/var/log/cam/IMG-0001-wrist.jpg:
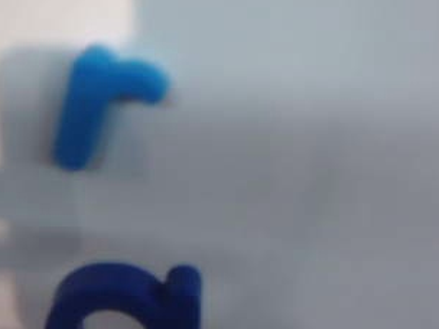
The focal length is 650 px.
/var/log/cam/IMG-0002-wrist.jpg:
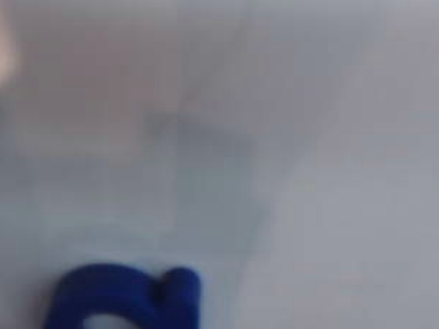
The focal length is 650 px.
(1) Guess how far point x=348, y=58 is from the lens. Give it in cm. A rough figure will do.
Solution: About 8 cm
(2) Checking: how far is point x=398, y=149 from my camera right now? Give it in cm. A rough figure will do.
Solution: About 9 cm
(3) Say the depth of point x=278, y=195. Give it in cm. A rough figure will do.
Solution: About 9 cm
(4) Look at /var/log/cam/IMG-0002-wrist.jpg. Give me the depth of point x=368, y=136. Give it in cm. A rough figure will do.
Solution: About 8 cm
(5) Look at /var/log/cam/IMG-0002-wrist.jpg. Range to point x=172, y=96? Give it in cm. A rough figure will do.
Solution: About 8 cm
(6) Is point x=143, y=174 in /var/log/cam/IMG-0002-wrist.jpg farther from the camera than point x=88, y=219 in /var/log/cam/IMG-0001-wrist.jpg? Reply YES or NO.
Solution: NO
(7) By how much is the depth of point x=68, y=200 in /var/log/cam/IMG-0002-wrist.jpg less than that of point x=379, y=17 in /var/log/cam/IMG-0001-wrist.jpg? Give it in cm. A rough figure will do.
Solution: 2 cm
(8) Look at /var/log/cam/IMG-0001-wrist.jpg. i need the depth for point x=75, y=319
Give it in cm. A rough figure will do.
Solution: About 10 cm
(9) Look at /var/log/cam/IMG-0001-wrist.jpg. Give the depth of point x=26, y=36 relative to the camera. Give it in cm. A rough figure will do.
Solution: About 12 cm
